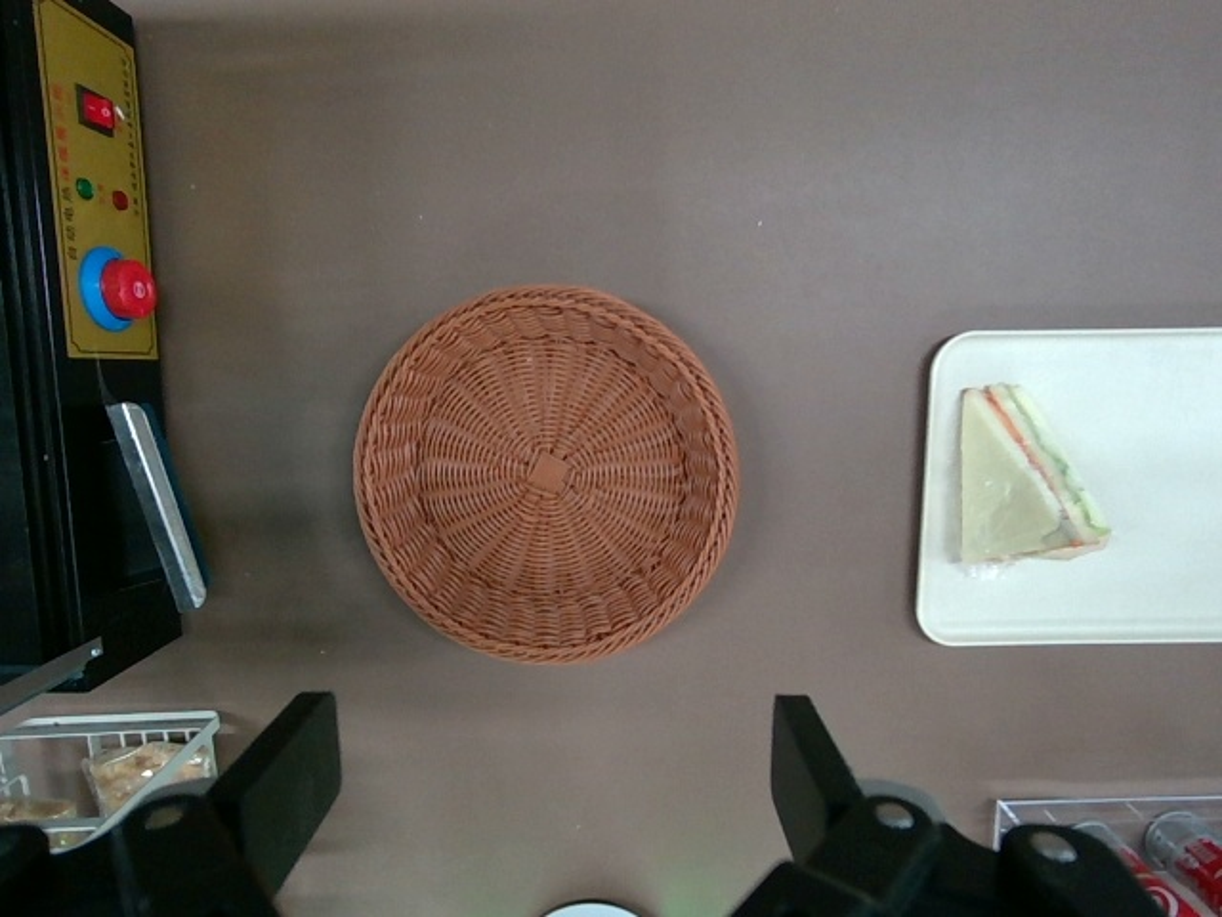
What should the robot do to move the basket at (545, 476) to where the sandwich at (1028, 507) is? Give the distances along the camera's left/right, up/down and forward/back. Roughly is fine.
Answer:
right: 38 centimetres / down: 2 centimetres / back: 2 centimetres
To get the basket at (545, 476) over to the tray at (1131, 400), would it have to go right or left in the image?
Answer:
right
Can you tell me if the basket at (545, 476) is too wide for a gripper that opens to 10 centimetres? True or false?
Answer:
true
